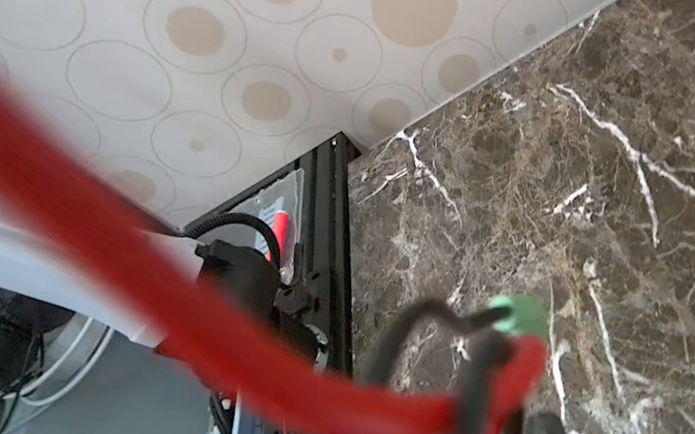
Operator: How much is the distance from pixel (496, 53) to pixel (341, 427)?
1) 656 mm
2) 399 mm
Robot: 1) 656 mm
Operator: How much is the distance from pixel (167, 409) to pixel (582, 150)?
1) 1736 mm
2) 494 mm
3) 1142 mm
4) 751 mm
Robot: 2) 494 mm
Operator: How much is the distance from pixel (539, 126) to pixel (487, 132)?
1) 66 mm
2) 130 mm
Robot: 1) 66 mm
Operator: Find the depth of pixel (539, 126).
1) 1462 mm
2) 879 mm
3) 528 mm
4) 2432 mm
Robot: 3) 528 mm
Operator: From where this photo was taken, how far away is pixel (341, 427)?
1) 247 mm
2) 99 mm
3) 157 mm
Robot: 2) 99 mm
